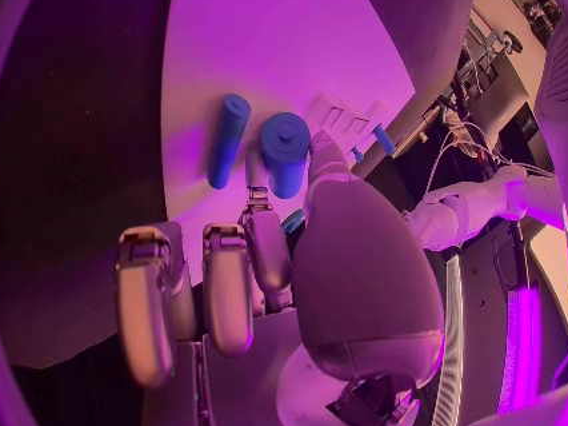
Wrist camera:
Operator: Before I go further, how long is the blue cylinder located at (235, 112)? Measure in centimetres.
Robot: 4.9 centimeters.
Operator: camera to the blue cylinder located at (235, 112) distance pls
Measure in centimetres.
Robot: 7.6 centimeters.
